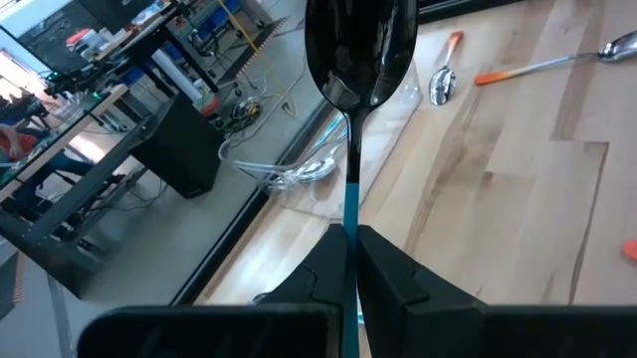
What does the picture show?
A gripper holds a dark, shiny spoon with a blue section on its handle above a wooden tabletop where other spoons lie.

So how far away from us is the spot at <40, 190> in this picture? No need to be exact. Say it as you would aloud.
two hundred sixty-two centimetres

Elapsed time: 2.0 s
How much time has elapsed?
The elapsed time is 2.0 s.

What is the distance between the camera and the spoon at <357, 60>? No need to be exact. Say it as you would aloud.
ten centimetres

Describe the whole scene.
A black gripper holds a dark spoon upright in front of the camera, over a light wooden table with metal spoons that have orange on their handles. On the left, beyond the table's black edge, is a cluttered room with a grey floor, desks, cables and equipment. The view is tilted.

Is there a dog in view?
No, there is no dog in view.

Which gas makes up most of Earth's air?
Nitrogen makes up most of Earth's air.

